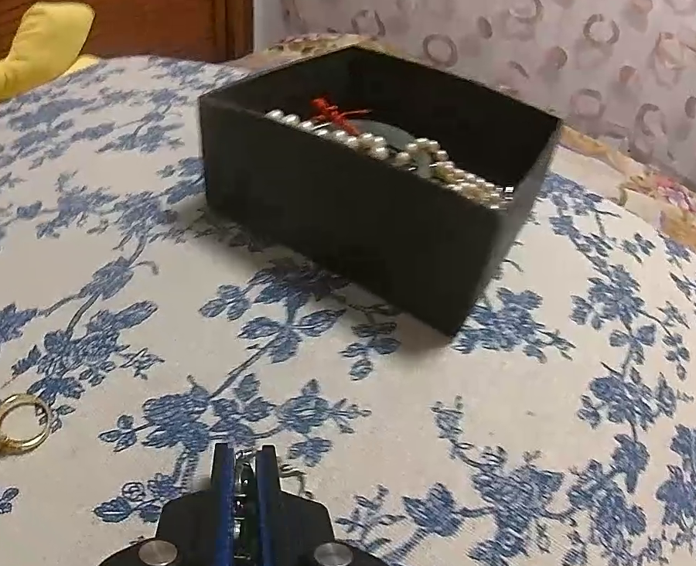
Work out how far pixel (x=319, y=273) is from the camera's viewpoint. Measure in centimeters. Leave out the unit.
19.3

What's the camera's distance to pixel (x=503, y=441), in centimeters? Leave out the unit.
14.7

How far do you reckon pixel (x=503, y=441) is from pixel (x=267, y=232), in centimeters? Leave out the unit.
12.7

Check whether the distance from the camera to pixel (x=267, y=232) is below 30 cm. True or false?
True.

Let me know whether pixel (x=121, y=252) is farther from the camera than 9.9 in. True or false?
False.

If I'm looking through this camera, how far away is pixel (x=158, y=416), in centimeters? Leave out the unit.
13.5

